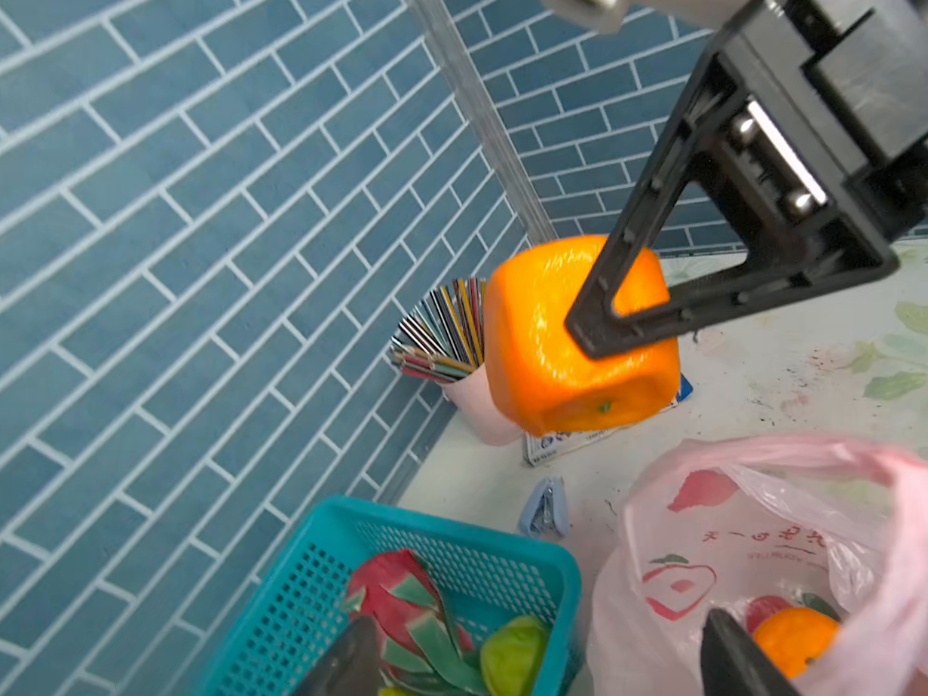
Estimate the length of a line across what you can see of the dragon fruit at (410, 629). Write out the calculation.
True size ≈ 13.3 cm
Endpoints: (366, 561), (449, 688)
Size in the image = √((449 - 366)² + (688 - 561)²) = 152 px
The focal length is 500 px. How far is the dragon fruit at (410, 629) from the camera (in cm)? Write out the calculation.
Distance from the camera = focal length · true size / size in the image = 500 · 13.3 / 152 = 43.8 cm
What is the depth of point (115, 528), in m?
0.471
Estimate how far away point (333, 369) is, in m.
0.634
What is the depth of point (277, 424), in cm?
58.2
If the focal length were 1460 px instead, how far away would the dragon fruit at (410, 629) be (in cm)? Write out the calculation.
Distance from the camera = focal length · true size / size in the image = 1460 · 13.3 / 152 = 127.8 cm
